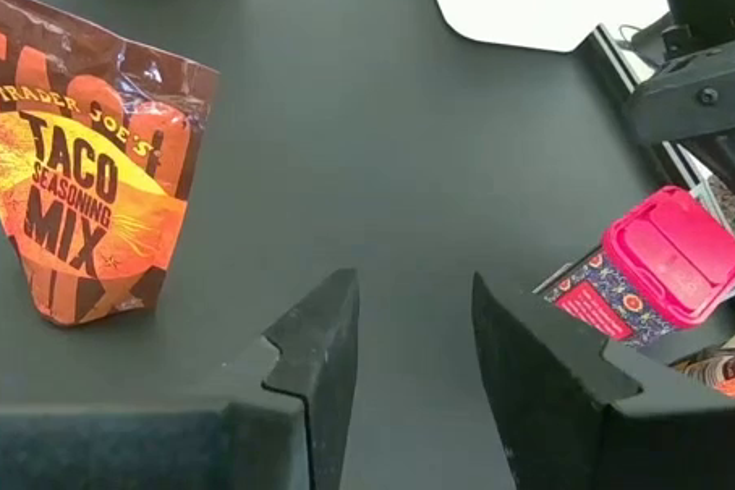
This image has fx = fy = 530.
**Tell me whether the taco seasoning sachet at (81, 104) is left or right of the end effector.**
left

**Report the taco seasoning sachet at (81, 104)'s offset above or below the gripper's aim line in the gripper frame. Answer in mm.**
30 up

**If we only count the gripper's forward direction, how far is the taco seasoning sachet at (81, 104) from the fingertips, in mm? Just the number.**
50

